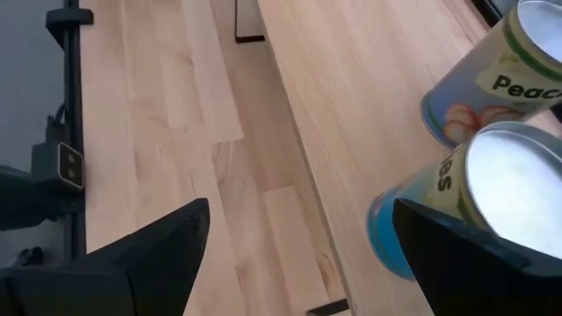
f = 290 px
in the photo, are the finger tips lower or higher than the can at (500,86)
In the photo, the finger tips appear lower than the can at (500,86).
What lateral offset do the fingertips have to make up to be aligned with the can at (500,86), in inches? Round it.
I need to move sideways to line up with the can at (500,86), and the move is 5 in to the right.
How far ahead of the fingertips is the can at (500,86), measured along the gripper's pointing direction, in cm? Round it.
To be level with the can at (500,86), the gripper must still advance 9 cm.
